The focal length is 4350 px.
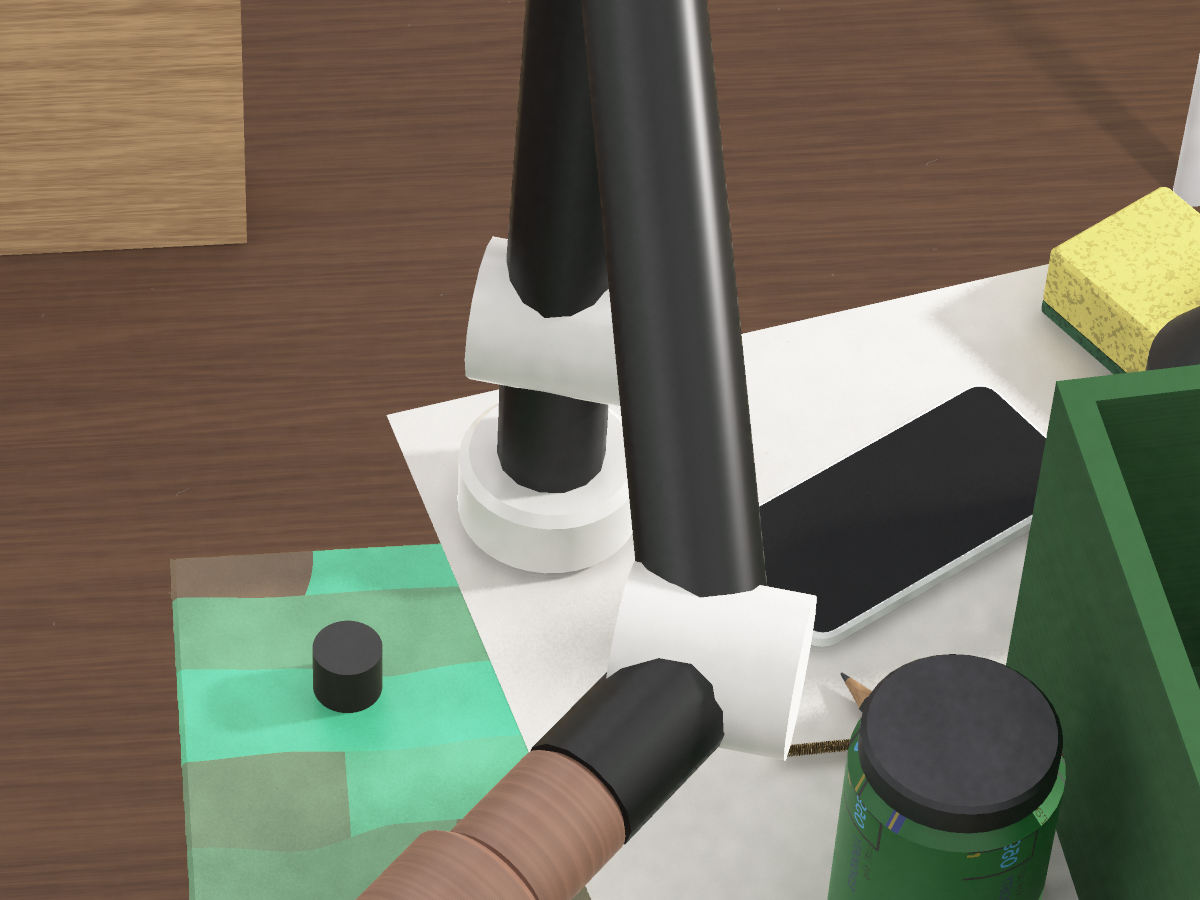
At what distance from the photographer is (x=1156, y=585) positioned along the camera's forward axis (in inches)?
60.38

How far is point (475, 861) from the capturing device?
4.460 ft

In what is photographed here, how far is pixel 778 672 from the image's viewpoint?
1414mm

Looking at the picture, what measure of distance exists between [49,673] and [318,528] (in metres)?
0.22

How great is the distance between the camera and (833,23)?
3.32m

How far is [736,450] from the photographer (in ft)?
4.73

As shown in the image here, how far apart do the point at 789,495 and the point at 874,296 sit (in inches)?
54.02

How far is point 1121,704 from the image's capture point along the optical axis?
1560 mm

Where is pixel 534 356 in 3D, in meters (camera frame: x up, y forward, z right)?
(0.036, 1.665, -0.025)

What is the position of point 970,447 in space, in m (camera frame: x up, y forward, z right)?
(0.001, 1.792, 0.152)

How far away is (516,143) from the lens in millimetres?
1632

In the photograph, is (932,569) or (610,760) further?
(932,569)

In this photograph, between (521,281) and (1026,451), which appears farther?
(1026,451)

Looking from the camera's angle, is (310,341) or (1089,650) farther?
(310,341)

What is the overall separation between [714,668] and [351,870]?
27.9cm

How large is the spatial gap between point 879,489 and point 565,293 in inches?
7.56

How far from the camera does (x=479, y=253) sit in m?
3.14
